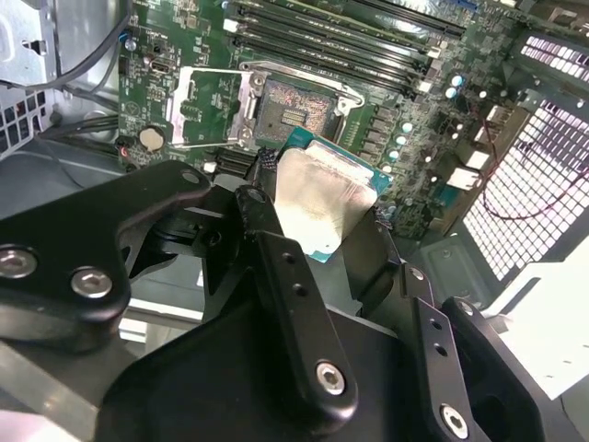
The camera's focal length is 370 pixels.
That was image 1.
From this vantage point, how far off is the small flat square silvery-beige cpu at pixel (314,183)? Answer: Roughly 13.7 cm
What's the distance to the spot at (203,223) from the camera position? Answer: Roughly 10.4 cm
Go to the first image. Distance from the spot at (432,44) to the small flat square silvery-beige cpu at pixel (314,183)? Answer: Roughly 19.9 cm
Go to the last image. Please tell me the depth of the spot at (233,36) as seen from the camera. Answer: Roughly 26.6 cm
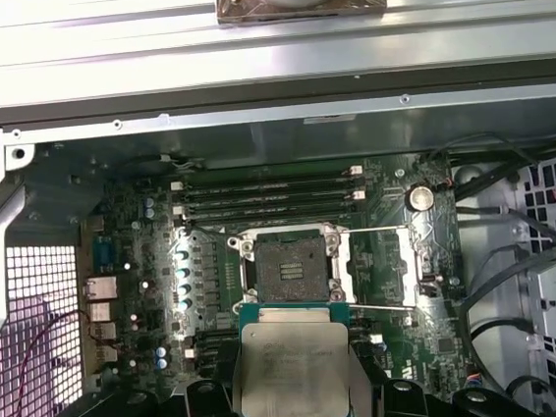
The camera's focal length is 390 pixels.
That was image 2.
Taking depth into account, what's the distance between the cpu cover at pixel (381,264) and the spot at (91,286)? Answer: Roughly 23.3 cm
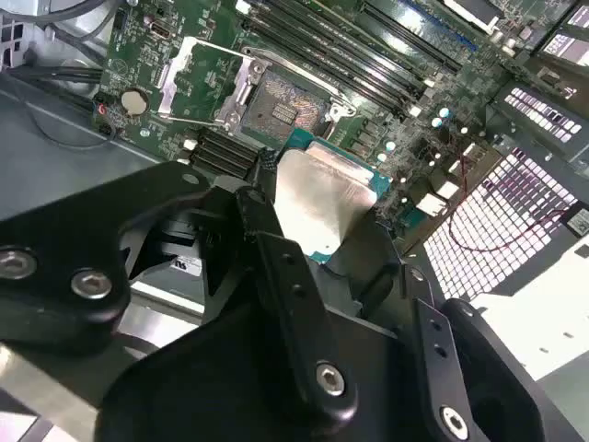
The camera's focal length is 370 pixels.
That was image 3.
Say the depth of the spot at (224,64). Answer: Roughly 28.4 cm
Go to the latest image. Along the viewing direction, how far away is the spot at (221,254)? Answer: Roughly 10.4 cm
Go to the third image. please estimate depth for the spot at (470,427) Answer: Roughly 6.6 cm
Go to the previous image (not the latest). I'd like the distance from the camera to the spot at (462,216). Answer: Roughly 34.5 cm
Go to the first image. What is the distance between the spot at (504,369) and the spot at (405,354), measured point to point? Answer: Roughly 2.9 cm
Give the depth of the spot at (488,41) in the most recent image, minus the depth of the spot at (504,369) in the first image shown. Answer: 12.0 cm
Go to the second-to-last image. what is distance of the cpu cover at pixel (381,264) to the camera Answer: Roughly 32.7 cm
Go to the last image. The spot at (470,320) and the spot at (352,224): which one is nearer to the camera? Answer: The spot at (470,320)
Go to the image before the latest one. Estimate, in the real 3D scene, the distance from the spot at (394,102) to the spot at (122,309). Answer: Roughly 26.3 cm
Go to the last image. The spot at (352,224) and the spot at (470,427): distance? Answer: Roughly 9.2 cm
